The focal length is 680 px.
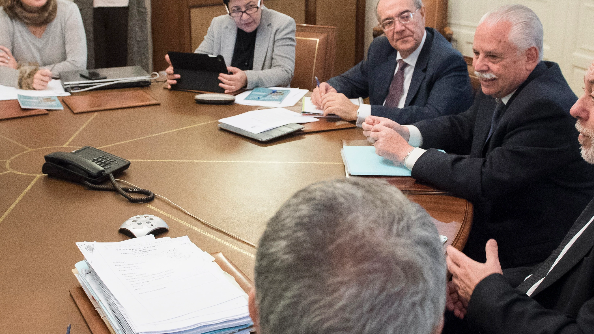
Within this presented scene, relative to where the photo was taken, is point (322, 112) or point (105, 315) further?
point (322, 112)

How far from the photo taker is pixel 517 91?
2.14 meters

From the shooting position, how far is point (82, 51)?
11.4 feet

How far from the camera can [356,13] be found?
6086 mm

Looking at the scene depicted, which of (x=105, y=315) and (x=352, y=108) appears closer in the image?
(x=105, y=315)

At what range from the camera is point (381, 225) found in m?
0.76

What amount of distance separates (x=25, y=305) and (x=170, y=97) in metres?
1.77

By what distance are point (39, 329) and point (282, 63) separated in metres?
2.29

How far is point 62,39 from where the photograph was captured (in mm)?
3488

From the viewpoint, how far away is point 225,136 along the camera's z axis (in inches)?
97.9

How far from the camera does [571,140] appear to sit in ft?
6.58

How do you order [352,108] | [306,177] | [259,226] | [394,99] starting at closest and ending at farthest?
[259,226], [306,177], [352,108], [394,99]

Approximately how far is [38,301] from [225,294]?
401mm

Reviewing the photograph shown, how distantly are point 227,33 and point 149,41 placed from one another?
175cm

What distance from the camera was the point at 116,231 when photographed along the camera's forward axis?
1699 mm

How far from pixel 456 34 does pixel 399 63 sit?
294 centimetres

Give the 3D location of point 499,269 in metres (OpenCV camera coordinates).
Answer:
(0.44, 0.23, 1.54)

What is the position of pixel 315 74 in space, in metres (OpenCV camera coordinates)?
(0.10, -0.49, 3.58)

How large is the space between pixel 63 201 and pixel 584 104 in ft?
4.51

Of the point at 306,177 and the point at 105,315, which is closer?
the point at 105,315

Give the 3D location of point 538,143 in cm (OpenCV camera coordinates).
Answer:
(69, -7, 201)

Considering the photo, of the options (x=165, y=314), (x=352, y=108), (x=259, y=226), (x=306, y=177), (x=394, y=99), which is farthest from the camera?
(x=394, y=99)

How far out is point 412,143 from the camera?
2.43 metres
